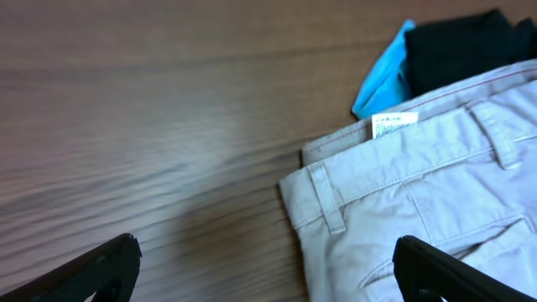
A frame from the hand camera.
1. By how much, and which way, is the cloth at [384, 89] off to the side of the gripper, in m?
From here, 0.113 m right.
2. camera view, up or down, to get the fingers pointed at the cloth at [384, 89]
Shift up.
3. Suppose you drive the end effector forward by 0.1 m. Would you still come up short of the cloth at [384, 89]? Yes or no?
Yes
